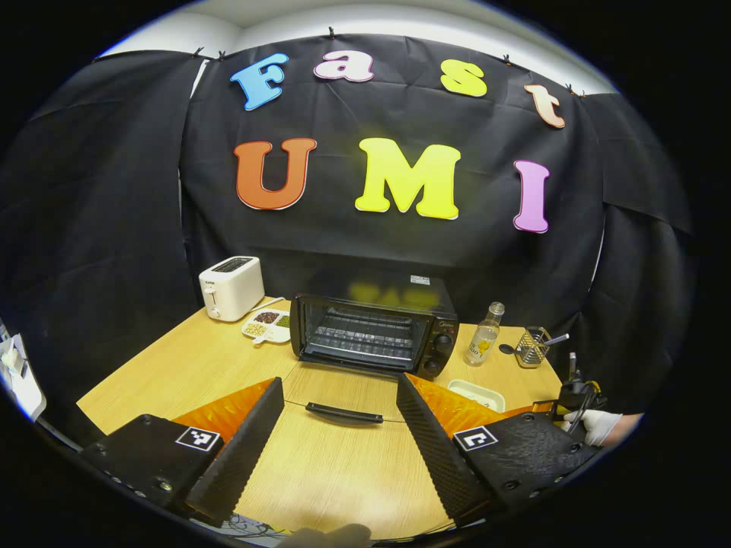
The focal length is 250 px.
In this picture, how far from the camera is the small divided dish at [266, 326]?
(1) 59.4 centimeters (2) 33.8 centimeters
1
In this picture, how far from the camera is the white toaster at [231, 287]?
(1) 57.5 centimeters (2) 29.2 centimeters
1
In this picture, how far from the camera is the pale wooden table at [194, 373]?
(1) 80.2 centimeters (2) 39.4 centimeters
2
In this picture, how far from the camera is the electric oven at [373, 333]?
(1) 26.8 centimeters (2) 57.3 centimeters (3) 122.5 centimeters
2
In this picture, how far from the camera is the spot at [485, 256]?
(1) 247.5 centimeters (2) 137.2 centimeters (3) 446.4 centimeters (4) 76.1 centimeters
4
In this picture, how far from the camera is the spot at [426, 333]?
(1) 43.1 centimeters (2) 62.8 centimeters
1
